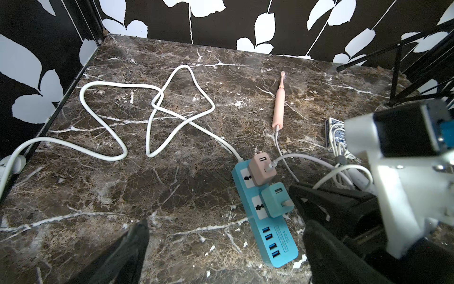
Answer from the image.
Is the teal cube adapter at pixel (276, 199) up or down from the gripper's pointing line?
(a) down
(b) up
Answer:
a
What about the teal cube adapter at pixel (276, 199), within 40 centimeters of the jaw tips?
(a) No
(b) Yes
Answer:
b
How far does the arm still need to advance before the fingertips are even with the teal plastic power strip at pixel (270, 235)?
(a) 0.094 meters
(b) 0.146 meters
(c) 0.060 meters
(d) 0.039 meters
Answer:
a
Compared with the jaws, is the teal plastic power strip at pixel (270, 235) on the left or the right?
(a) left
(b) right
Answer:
b
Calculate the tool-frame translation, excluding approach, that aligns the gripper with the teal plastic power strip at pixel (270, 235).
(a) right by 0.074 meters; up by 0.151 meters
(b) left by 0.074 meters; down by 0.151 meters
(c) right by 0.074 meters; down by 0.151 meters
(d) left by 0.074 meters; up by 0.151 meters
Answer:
c
